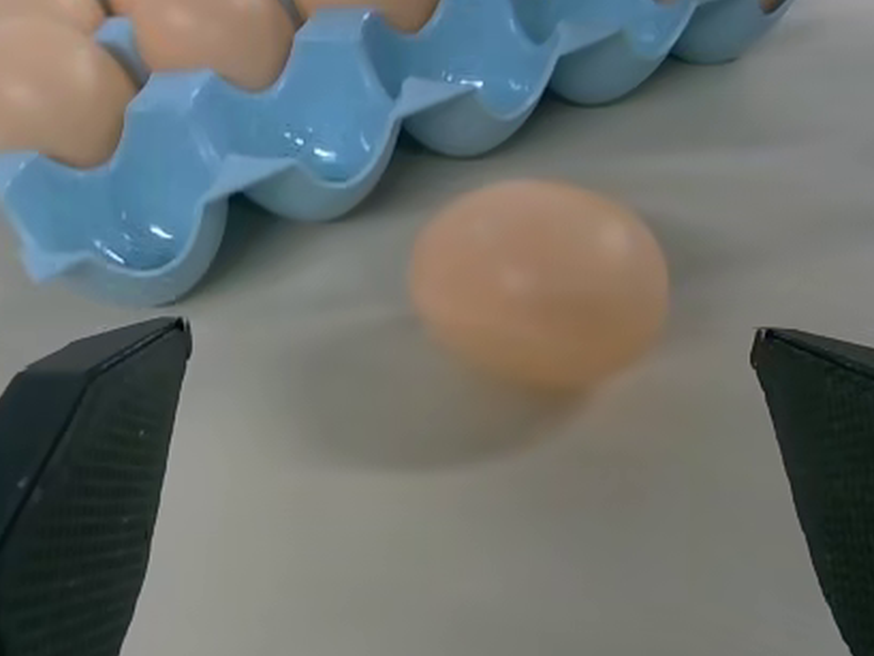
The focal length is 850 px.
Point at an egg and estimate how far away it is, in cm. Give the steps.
Pixel: (539, 283)
Edges: (414, 253), (664, 316)
Apparent size = √((664 - 414)² + (316 - 253)²) = 258 px
Actual size ≈ 5.2 cm
Distance = focal length × actual size / apparent size = 850 × 5.2 / 258 = 17.1 cm
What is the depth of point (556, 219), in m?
0.162
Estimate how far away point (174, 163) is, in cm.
20.7
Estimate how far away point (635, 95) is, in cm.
26.6
